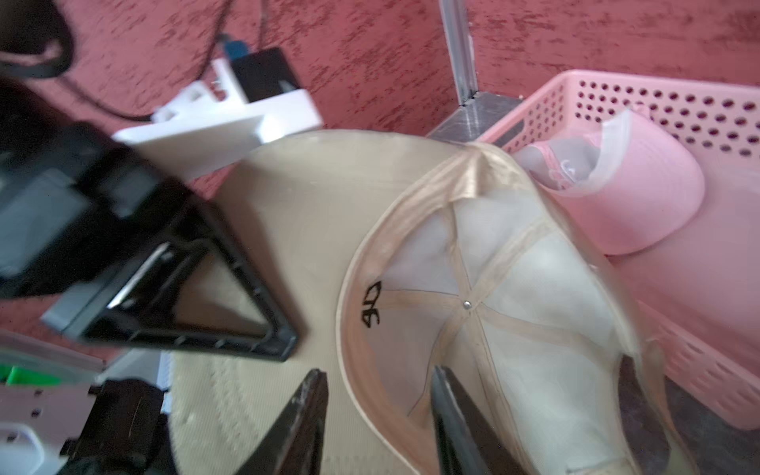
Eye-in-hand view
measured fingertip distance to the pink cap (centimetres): 37.0
